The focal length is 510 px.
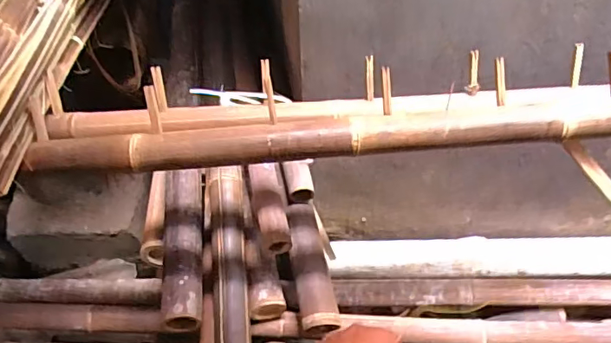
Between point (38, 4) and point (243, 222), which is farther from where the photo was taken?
point (243, 222)

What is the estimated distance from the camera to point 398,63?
1047 millimetres

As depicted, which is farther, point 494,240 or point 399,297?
point 494,240

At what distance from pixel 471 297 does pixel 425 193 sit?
301 millimetres

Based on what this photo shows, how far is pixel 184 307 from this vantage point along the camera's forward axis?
1.051m

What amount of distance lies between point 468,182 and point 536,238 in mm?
309

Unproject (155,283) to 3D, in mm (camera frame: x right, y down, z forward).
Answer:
(-379, 285, 1282)

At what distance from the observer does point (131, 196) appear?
1917 millimetres

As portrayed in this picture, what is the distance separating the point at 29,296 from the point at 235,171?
0.612 meters

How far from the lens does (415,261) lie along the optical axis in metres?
1.448

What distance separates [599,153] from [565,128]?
0.497m

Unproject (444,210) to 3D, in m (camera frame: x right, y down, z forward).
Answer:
(0.388, 0.109, 1.428)

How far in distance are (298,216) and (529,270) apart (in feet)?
2.266

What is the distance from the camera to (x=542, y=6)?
0.926 meters

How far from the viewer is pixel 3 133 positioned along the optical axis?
2.443ft

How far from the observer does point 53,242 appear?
1922mm

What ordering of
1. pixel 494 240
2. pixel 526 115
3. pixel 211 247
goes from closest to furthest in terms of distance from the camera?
pixel 526 115, pixel 211 247, pixel 494 240

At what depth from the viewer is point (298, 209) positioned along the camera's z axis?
120.2 cm

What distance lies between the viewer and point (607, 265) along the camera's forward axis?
138.0cm

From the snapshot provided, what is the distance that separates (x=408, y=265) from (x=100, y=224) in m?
1.138

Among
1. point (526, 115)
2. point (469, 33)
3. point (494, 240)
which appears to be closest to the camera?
point (526, 115)

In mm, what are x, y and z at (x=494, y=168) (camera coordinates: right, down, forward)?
(462, -6, 1253)

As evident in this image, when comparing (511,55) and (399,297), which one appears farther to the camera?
(399,297)
